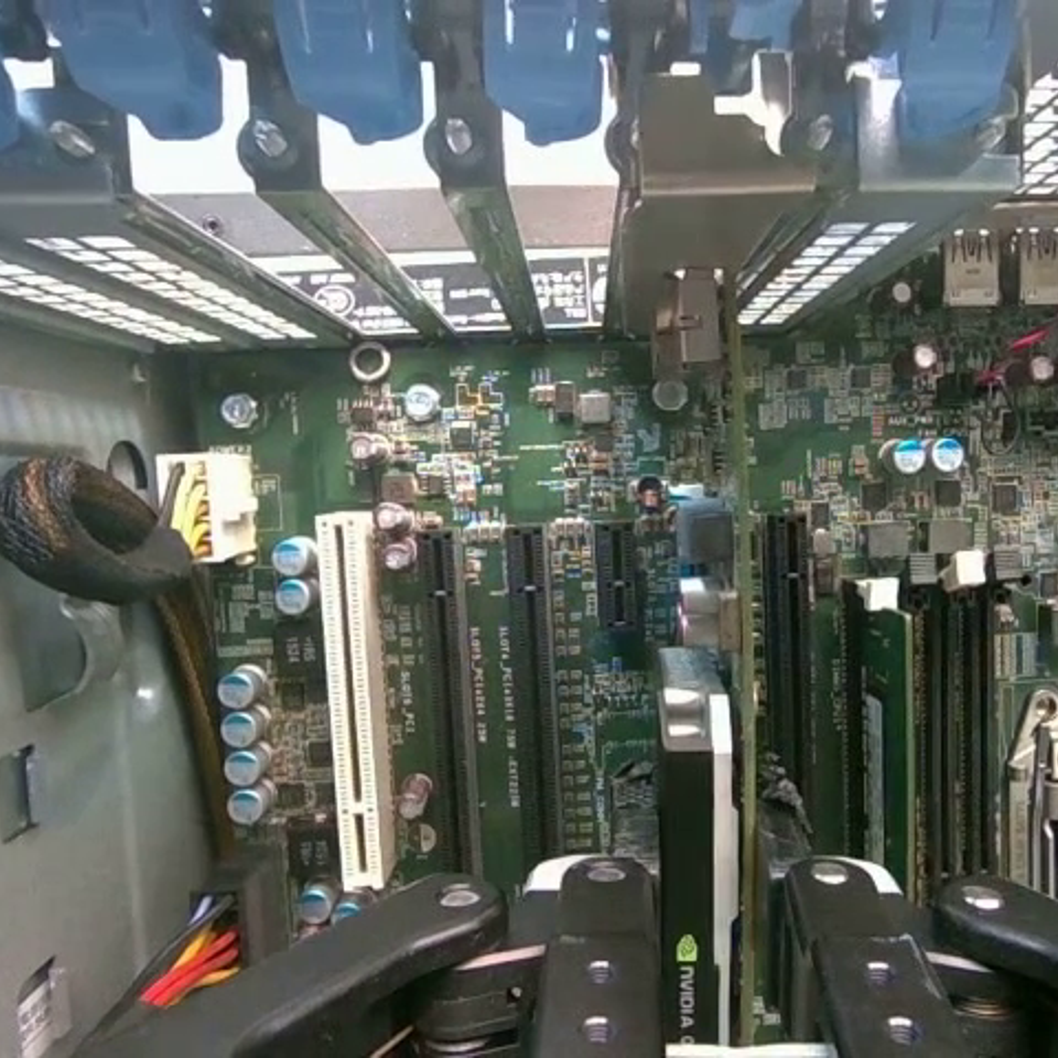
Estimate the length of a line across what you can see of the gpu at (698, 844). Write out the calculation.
Actual size ≈ 1.2 cm
Opposite edges: (661, 845), (738, 843)
Size in pixels = √((738 - 661)² + (845 - 843)²) = 77 px
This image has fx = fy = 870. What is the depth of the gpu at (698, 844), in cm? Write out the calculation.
Distance from the camera = focal length · actual size / size in pixels = 870 · 1.2 / 77 = 13.6 cm
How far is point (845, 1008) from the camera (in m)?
0.078
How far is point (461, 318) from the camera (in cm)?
19.9
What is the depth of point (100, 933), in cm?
16.6
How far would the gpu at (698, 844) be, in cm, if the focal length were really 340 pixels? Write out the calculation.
Distance from the camera = focal length · actual size / size in pixels = 340 · 1.2 / 77 = 5.3 cm
